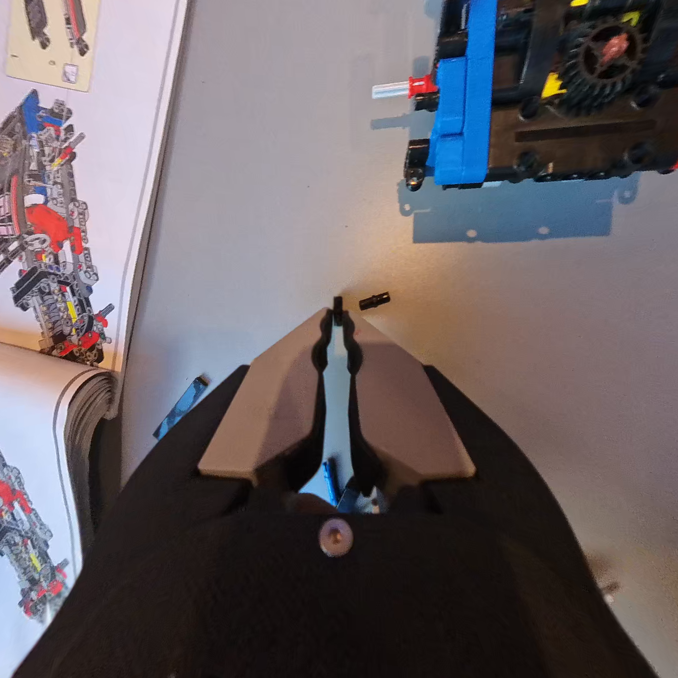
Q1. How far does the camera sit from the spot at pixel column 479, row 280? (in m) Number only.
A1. 0.144

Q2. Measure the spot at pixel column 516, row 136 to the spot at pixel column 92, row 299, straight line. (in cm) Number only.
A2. 22.3

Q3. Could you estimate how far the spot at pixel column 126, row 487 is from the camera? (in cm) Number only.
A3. 6.1

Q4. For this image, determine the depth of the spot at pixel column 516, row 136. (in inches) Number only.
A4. 3.7

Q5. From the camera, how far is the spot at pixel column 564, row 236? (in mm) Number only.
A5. 136

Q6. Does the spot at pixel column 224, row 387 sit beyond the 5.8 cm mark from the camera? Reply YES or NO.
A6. YES

